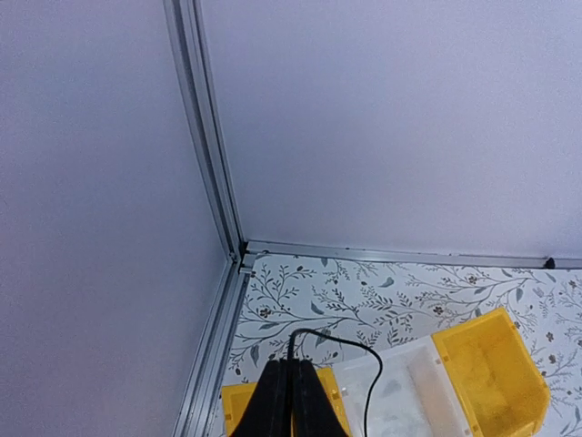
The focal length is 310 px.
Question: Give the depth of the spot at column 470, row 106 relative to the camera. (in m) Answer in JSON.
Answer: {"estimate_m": 0.318}

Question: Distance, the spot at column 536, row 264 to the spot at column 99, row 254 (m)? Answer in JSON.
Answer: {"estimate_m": 0.680}

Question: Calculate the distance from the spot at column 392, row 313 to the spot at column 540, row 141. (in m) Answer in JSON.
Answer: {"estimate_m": 0.329}

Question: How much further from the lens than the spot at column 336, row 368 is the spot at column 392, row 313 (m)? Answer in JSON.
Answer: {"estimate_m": 0.122}

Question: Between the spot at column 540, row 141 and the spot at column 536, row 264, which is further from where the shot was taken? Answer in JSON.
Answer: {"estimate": "spot at column 536, row 264"}

